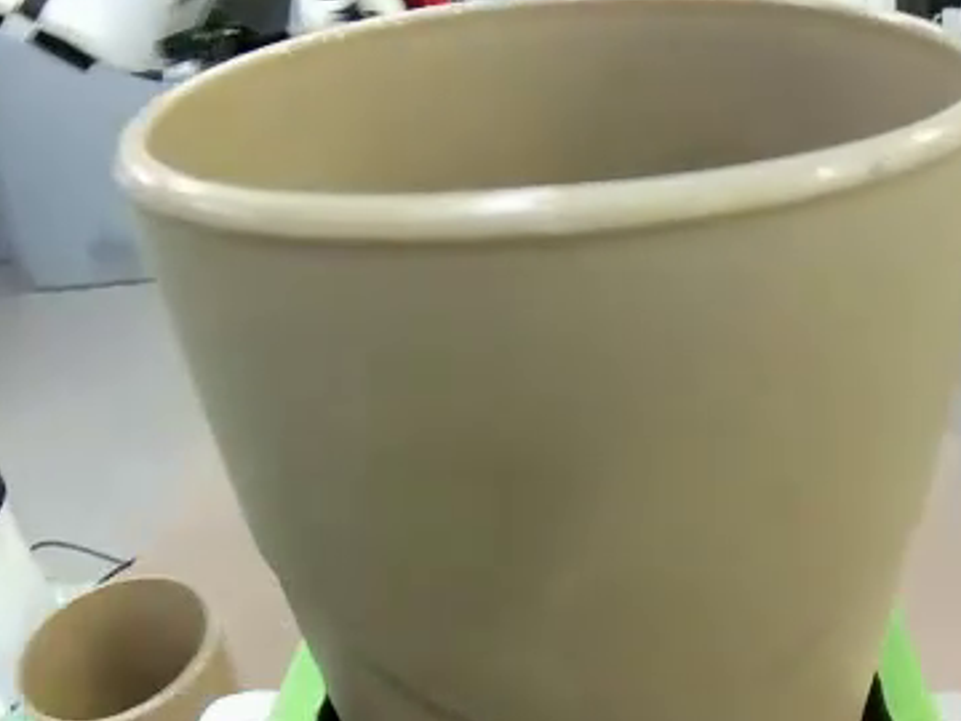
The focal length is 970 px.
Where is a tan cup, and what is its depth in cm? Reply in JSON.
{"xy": [569, 297], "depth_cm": 5.8}
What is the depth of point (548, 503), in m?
0.07
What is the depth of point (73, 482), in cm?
238.1
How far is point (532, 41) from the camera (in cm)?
11.9
